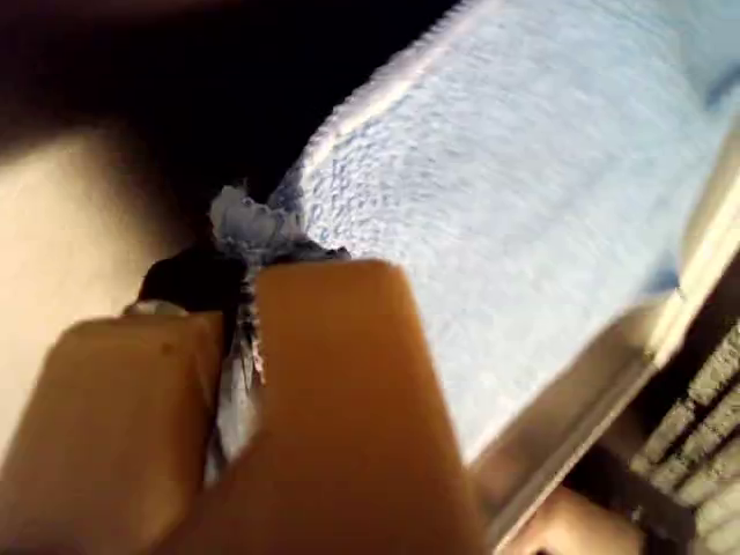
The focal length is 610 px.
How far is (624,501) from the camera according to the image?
109.7 cm

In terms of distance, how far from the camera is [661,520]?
1104 millimetres

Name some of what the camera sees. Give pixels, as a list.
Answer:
- cloth [520,197]

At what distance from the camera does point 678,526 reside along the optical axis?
43.76 inches
